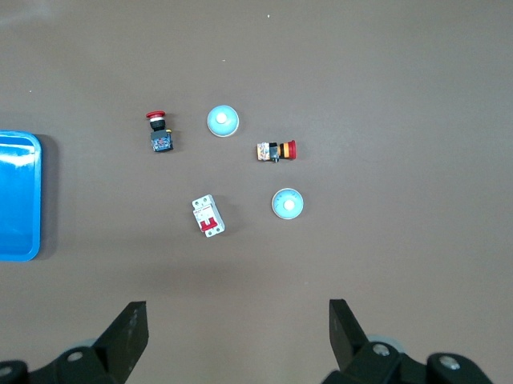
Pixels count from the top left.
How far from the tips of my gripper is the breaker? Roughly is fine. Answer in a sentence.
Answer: The gap between the jaw tips and the breaker is about 428 millimeters.
